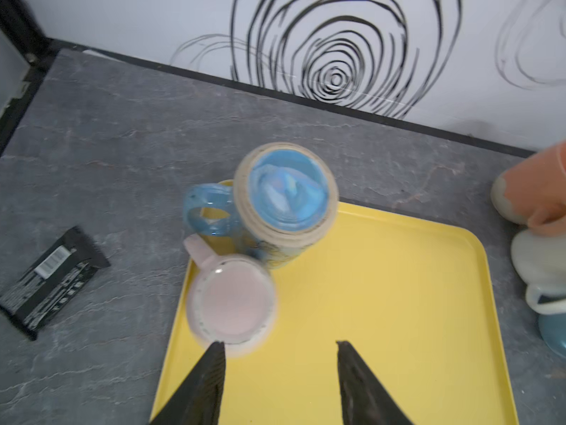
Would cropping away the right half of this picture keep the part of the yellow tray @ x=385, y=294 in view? no
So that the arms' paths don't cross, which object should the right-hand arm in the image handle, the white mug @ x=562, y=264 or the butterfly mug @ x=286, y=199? the white mug
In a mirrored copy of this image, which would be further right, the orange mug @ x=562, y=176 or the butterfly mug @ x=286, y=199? the butterfly mug
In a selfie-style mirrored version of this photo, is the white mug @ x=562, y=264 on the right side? no
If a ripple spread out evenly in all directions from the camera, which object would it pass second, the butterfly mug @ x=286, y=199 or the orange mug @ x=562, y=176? the orange mug
